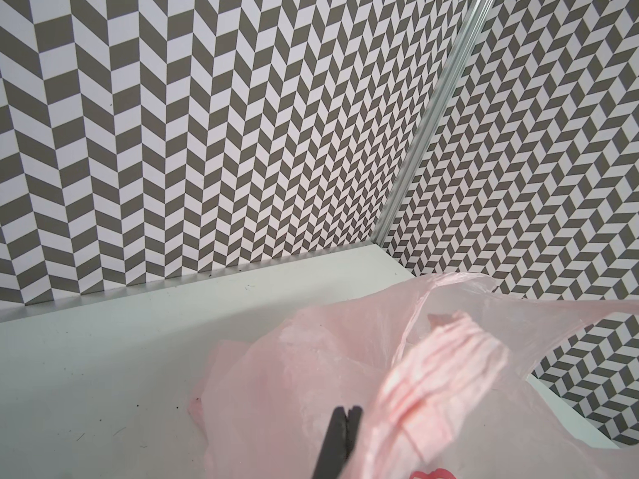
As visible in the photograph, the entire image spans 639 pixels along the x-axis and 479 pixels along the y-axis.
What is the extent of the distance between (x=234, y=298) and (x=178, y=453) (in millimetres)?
209

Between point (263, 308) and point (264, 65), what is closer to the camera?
point (264, 65)

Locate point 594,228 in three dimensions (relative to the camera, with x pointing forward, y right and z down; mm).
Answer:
(501, 523, -21)

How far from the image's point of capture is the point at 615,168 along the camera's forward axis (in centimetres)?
47.4

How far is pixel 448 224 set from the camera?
68.2 centimetres

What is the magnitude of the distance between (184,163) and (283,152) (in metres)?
0.151

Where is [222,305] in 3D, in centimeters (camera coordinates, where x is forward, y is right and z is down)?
(42.8, -14.6, 9.7)

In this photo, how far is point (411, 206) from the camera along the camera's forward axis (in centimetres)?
74.0

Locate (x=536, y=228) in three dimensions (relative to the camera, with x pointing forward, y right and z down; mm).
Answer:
(562, 456, -22)

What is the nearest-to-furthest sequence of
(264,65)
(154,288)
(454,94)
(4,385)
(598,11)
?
(4,385) < (264,65) < (154,288) < (598,11) < (454,94)

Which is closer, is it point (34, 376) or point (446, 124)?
point (34, 376)

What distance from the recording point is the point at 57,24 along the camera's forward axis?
257mm

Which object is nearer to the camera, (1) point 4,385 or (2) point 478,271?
(1) point 4,385

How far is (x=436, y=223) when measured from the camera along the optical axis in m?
0.700

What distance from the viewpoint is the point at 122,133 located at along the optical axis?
319 mm

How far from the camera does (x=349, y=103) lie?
1.633ft

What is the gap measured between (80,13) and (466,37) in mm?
631

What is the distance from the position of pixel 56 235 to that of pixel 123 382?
0.561 ft

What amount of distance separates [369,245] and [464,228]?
0.769ft

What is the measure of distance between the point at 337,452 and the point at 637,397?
0.792 meters

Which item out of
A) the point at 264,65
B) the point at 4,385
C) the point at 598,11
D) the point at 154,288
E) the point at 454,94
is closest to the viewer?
the point at 4,385

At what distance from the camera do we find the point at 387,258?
28.71 inches

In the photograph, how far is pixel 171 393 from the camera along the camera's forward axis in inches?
12.01
